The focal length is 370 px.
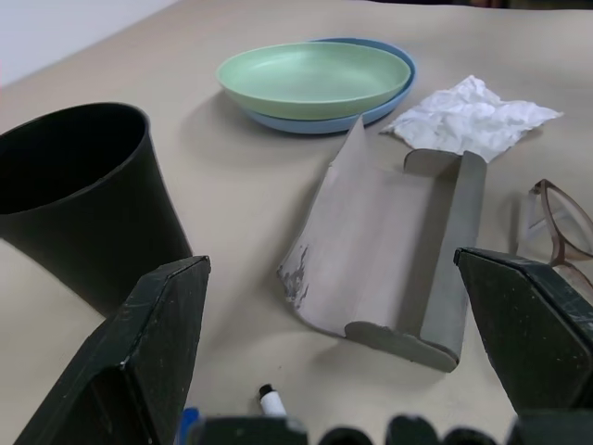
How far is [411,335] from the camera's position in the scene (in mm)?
173

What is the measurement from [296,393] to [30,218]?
14.0 cm

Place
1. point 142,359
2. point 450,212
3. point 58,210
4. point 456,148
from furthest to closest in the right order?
point 456,148
point 450,212
point 58,210
point 142,359

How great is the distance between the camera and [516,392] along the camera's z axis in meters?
0.08

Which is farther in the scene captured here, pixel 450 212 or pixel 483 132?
pixel 483 132

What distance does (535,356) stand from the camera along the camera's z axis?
0.230 ft

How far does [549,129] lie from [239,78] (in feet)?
0.97

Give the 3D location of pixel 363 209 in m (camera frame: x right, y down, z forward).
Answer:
(0.047, -0.011, 0.260)

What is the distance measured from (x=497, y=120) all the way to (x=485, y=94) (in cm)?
4.1

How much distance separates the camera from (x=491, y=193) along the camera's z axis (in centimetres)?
26.0

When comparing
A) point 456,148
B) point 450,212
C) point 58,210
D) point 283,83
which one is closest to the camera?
point 58,210

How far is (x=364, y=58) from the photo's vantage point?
16.12 inches

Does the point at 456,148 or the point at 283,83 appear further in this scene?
the point at 283,83

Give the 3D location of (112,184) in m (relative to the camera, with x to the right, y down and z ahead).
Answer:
(-0.073, -0.016, 0.144)

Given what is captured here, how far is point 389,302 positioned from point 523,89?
0.28 metres

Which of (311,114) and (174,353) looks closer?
(174,353)

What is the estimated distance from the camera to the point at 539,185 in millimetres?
239

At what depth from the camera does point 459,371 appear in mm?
181

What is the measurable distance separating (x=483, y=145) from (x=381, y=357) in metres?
0.20

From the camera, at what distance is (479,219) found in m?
0.22

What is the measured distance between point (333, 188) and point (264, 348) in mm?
103

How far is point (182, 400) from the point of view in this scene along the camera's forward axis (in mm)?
77

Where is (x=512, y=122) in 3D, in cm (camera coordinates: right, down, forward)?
(18.2, -8.7, 30.8)
